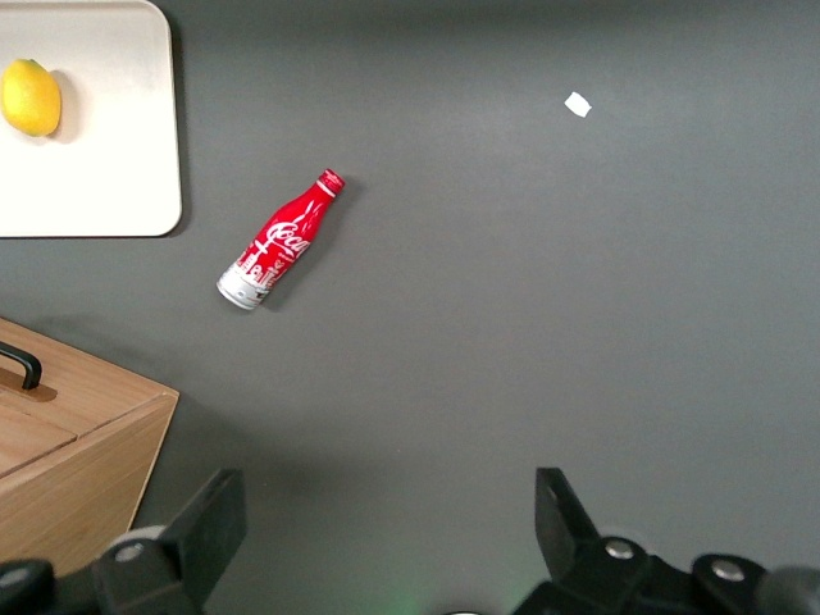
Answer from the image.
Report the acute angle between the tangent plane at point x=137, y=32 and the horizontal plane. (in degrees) 1
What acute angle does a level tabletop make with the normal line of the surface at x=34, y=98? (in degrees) 27
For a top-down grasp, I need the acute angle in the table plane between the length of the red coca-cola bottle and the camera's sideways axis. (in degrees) 48
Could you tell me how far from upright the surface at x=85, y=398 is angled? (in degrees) 1
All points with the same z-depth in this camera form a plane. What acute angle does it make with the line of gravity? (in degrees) 84
